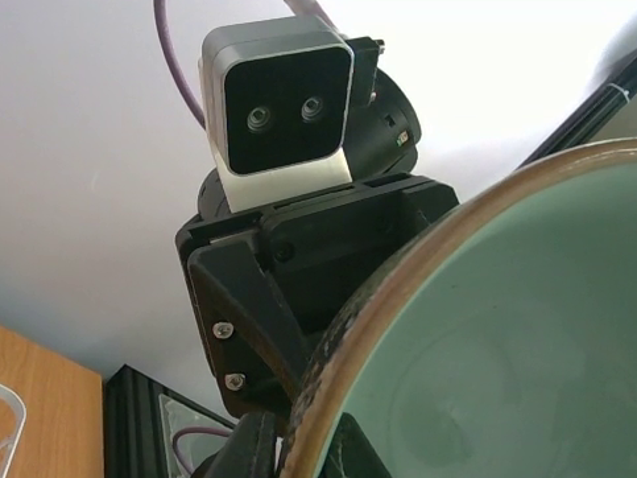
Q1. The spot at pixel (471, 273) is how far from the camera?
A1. Depth: 11.7cm.

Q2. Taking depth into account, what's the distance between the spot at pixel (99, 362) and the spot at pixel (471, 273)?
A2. That's roughly 73.4cm.

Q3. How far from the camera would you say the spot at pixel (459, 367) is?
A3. Roughly 12.5cm.

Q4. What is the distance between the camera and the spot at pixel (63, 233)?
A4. I'd estimate 64.5cm.

